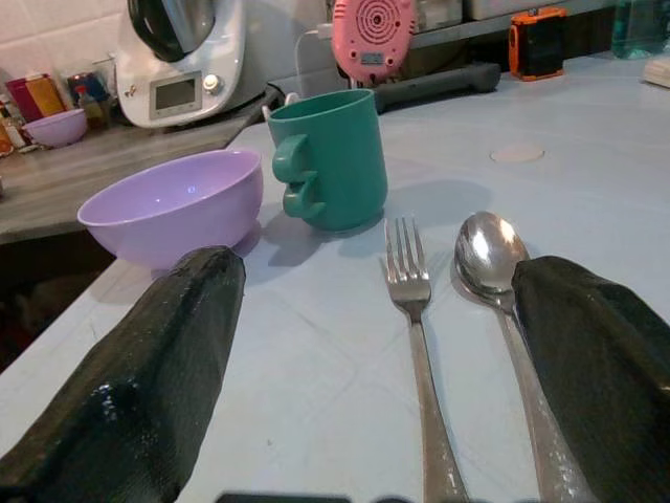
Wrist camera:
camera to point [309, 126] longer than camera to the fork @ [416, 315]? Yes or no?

yes

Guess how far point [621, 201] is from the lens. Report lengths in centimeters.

about 28.0 cm

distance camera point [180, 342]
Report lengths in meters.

about 0.068 m

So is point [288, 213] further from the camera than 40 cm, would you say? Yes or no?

no

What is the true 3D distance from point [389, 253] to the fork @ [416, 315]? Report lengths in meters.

about 0.058 m

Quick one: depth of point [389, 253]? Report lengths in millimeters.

about 271 mm

